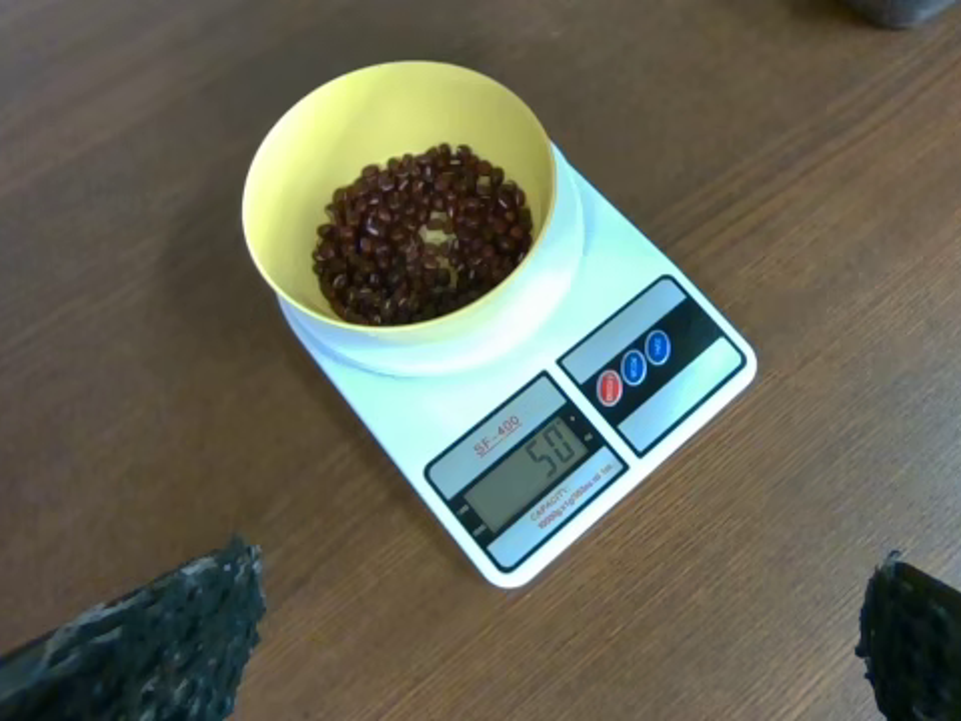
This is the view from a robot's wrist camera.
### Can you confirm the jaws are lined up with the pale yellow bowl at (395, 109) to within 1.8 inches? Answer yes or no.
no

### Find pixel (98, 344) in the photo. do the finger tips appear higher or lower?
lower

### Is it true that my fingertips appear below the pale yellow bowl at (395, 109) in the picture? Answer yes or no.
yes

